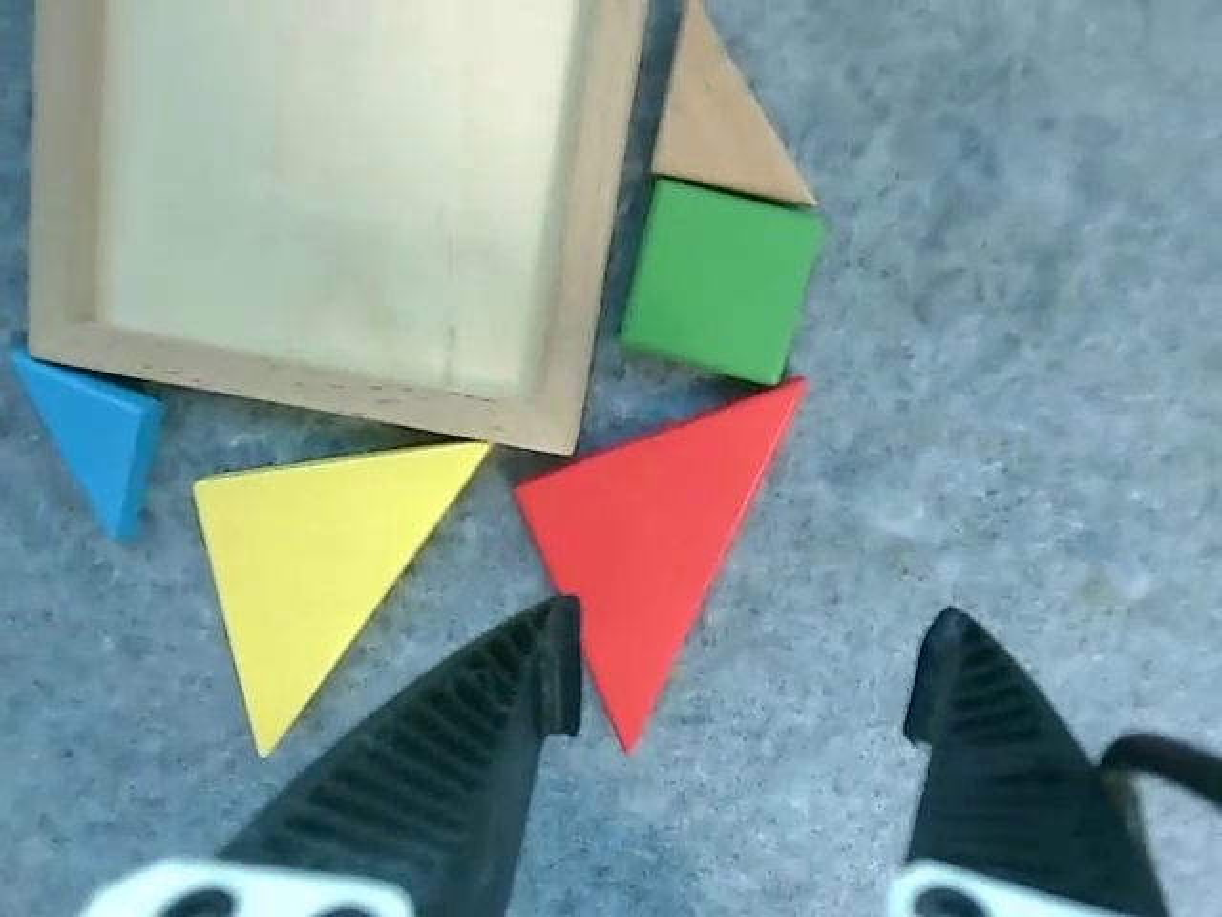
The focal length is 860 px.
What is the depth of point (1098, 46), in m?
0.174
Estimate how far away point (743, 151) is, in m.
0.174
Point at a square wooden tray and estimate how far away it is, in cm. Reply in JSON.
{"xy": [590, 230], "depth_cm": 17.8}
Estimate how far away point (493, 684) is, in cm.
10.4
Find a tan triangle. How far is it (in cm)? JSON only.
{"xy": [715, 127], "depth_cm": 17.3}
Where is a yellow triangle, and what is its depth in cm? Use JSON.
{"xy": [314, 547], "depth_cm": 19.3}
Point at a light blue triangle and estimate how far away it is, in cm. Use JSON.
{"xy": [98, 430], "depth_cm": 18.9}
